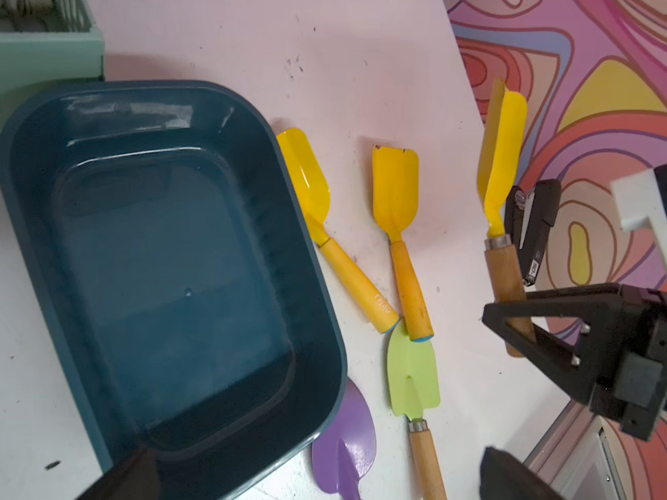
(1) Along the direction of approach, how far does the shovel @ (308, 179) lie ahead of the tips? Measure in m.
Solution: 0.270 m
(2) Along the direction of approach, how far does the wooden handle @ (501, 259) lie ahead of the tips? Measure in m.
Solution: 0.182 m
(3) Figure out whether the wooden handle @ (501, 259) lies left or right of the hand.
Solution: right
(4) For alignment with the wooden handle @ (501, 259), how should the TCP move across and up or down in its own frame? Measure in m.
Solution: right 0.145 m, down 0.024 m
